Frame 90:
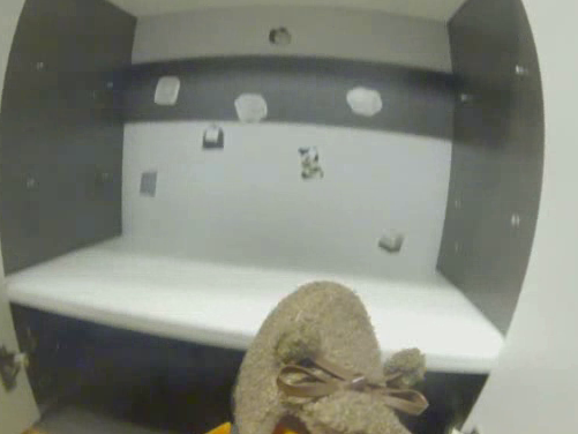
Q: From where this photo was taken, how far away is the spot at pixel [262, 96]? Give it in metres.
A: Looks like 0.511 m.
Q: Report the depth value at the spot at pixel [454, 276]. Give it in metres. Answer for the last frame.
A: Approximately 0.435 m.
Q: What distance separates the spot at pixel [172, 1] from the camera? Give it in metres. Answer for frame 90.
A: Somewhere near 0.465 m.
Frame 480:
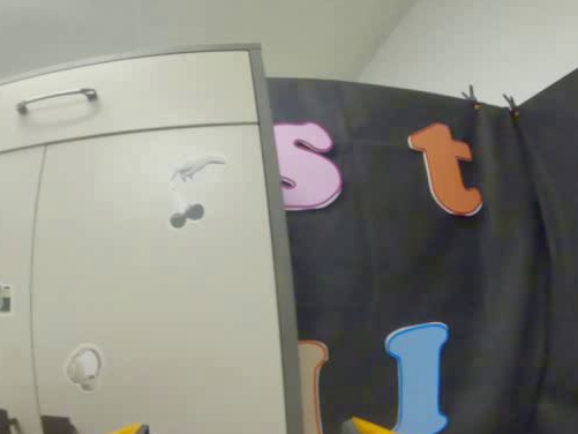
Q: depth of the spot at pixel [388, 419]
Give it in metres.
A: 0.629 m from the camera.
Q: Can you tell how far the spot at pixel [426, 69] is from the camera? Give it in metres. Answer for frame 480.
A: Somewhere near 1.602 m.
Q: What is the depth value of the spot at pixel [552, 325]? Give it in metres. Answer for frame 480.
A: Estimated at 0.732 m.
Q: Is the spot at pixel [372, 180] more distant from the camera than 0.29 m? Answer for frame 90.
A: Yes.
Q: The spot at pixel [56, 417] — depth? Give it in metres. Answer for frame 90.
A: 0.297 m, roughly.
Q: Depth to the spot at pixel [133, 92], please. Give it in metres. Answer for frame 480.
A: About 0.412 m from the camera.
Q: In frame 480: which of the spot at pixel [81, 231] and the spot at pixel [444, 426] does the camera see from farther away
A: My answer is the spot at pixel [444, 426].
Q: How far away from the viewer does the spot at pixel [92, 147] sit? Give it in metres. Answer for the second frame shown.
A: Estimated at 0.369 m.
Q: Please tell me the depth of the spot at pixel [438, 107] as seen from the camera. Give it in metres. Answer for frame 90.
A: Somewhere near 0.489 m.
